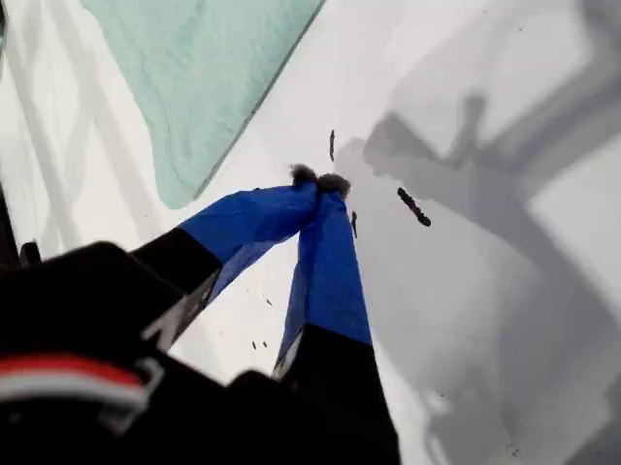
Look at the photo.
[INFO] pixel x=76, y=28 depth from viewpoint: 0.350 metres.
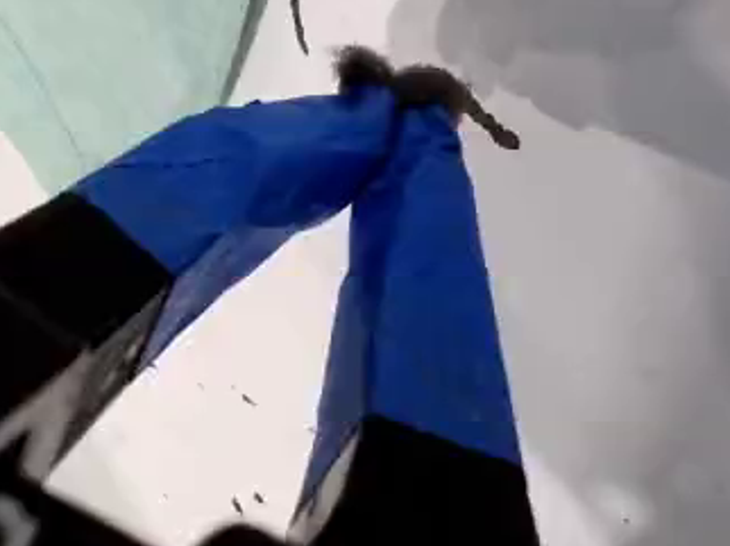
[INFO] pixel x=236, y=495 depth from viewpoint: 0.274 metres.
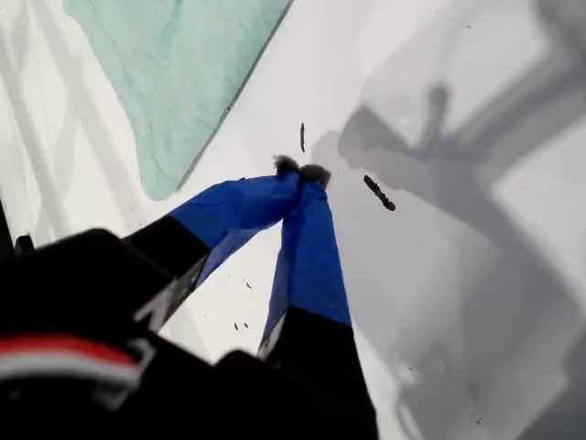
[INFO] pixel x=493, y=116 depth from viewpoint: 0.142 metres.
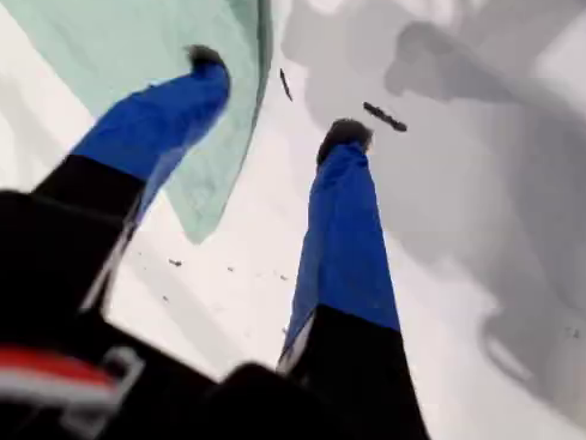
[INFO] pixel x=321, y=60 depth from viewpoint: 0.203 metres.
